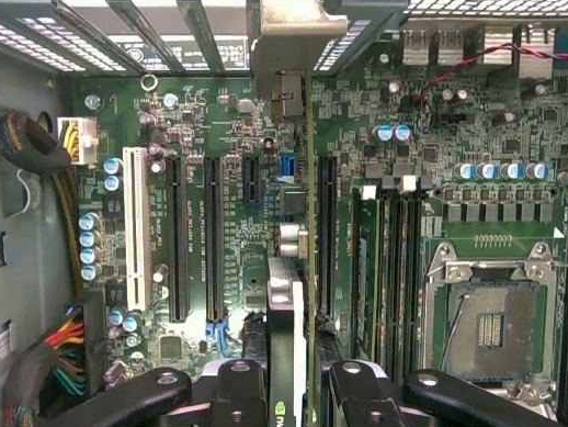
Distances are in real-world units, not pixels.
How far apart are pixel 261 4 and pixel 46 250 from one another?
0.16 meters

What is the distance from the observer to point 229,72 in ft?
0.73

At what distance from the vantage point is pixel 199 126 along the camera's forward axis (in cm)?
23.0

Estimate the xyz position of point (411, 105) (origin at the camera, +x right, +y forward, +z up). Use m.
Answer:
(0.068, 0.229, 0.057)

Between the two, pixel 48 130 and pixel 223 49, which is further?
pixel 48 130

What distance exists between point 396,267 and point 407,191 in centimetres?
4.6

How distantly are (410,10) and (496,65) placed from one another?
0.180ft

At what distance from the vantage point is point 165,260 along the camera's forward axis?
23.7 cm

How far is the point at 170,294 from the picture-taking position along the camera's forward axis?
23.7 cm

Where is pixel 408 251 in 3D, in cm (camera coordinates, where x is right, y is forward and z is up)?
(6.9, 24.4, -2.1)

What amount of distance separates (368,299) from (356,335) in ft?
0.07

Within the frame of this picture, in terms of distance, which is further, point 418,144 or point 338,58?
point 418,144

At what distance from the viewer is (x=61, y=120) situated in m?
0.20

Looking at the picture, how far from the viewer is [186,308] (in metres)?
0.24

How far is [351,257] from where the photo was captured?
0.797ft

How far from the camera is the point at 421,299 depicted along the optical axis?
24.8 cm

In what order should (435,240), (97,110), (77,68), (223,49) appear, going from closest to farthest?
(223,49)
(77,68)
(97,110)
(435,240)
